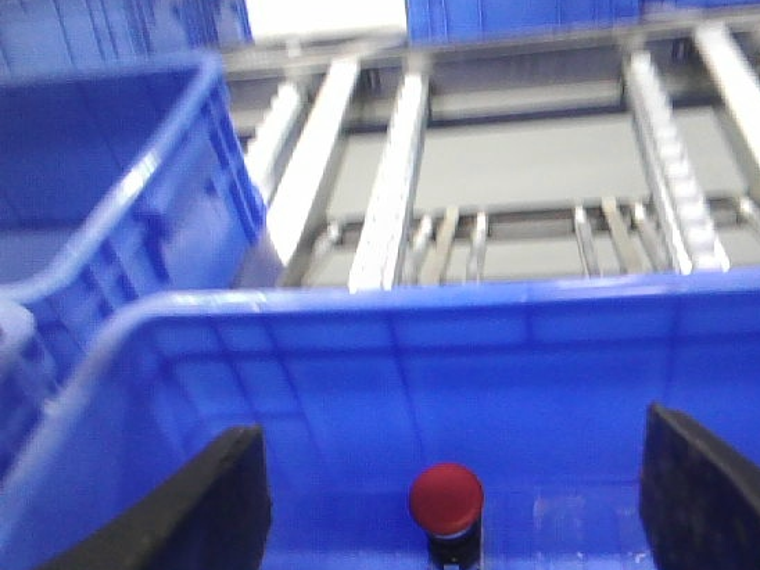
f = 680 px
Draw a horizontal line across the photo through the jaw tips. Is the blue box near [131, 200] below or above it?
above
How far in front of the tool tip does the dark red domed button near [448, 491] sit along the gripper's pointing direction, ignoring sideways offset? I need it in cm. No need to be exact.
19 cm
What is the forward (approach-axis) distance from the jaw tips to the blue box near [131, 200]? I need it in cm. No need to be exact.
34 cm
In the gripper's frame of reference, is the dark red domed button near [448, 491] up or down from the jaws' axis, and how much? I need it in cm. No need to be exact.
down 15 cm
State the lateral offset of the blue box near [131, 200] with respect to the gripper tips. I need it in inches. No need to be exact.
left 8 in
